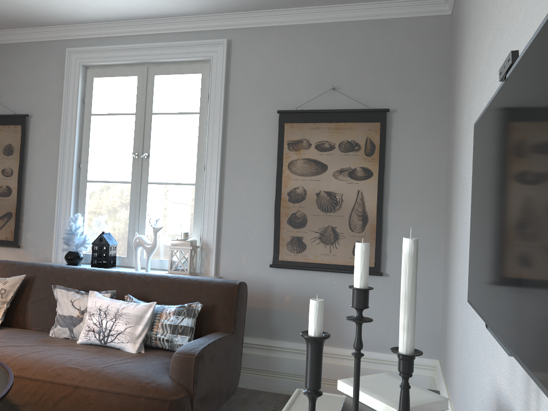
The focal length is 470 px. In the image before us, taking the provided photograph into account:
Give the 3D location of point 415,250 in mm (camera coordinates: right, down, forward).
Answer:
(264, 89, 884)

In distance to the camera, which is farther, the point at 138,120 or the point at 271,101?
the point at 138,120

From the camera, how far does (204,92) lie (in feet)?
12.1

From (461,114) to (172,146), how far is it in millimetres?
2214

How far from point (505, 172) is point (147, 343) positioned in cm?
226

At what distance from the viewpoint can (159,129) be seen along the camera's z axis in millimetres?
3786

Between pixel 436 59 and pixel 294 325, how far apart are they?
207 cm

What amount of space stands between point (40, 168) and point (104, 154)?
602 millimetres

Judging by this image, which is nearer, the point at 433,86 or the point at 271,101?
the point at 433,86

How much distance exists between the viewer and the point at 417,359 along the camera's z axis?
3128 millimetres

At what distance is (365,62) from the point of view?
3329 mm

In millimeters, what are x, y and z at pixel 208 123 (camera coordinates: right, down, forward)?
(-495, -602, 3614)

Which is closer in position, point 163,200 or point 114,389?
point 114,389

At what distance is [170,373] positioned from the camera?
2367 mm

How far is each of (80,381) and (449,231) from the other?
2.16 metres

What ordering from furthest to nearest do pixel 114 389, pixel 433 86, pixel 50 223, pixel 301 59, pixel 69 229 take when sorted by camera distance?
pixel 50 223
pixel 69 229
pixel 301 59
pixel 433 86
pixel 114 389

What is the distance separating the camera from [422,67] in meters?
3.22

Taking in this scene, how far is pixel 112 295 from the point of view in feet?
9.37

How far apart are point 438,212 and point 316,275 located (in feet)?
3.07

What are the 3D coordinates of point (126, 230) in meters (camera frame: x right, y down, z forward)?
(-1.19, 0.23, 3.82)

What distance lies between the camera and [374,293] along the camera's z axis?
3.23 m

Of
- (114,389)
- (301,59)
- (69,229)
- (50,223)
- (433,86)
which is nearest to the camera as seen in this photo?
(114,389)

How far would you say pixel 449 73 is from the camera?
125 inches
